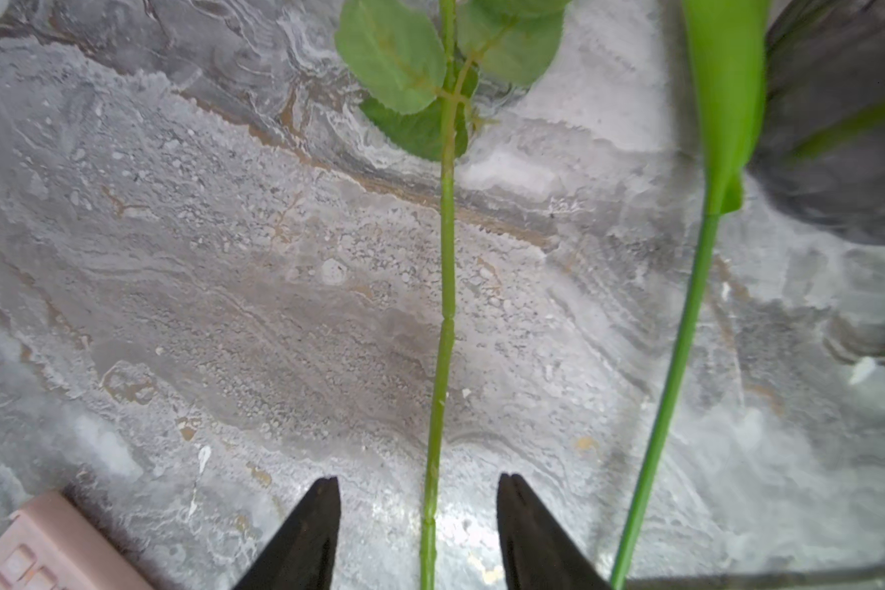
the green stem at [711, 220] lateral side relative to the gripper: right
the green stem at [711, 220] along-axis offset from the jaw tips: 0.06 m
